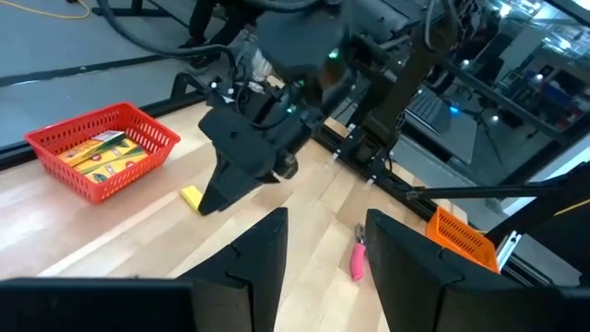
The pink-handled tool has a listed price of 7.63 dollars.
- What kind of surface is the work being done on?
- It is a light wooden tabletop.
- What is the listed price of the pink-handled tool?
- 7.63 dollars
- Please give distance of the point at column 337, row 183 from the yellow packets seen at column 95, row 151.
- 18.6 inches
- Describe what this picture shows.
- A black robot arm reaches down to a small yellow object on a table, with a red basket of colorful packets to the left, a pink-handled tool near the middle and an orange basket to the right.
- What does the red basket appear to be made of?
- It appears to be made of plastic.
